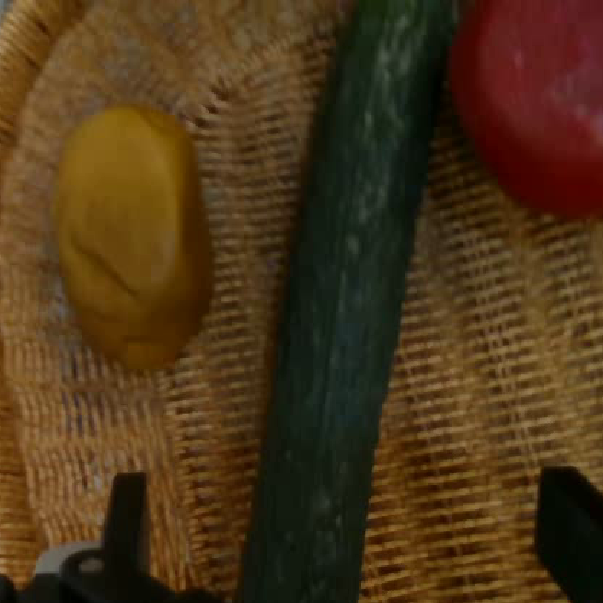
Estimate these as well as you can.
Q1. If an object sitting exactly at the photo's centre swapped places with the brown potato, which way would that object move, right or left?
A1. Left

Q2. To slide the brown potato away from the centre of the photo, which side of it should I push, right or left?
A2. Right

